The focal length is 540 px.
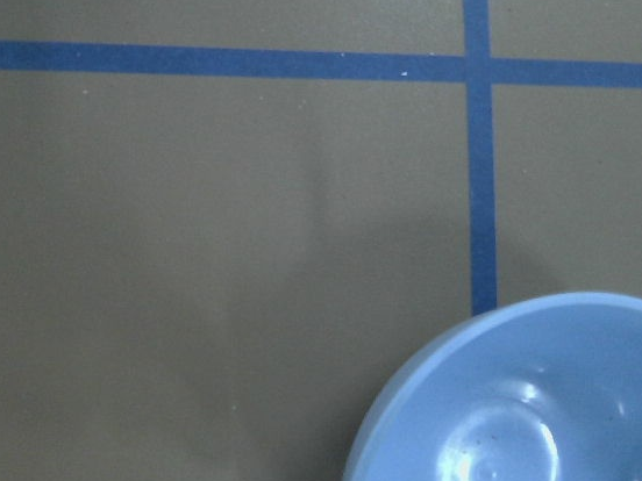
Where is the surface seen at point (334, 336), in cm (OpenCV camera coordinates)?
(0.5, 3.4, 19.4)

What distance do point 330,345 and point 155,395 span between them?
0.06 meters

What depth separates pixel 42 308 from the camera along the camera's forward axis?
178mm

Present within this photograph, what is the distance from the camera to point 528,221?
20.7 centimetres

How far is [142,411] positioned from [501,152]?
160 millimetres

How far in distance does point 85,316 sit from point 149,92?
0.08 m

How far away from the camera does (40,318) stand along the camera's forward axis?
0.18 meters

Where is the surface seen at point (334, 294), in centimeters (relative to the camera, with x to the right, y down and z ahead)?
(0.5, 1.9, 19.4)

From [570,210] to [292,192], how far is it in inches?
4.22

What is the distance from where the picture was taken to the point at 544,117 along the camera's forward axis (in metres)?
0.21

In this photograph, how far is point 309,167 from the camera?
0.637ft

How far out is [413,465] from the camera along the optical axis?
184mm

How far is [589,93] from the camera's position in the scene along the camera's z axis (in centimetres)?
21.2

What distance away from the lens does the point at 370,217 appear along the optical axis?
0.646ft

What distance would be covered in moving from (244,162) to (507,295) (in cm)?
10.9

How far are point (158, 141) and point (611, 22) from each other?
18.0 cm

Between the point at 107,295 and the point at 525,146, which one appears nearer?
the point at 107,295

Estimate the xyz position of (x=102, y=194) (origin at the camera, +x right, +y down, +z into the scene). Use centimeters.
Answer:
(-7.5, -1.6, 18.3)

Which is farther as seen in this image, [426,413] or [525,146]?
[525,146]

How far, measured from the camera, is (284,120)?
19.3cm
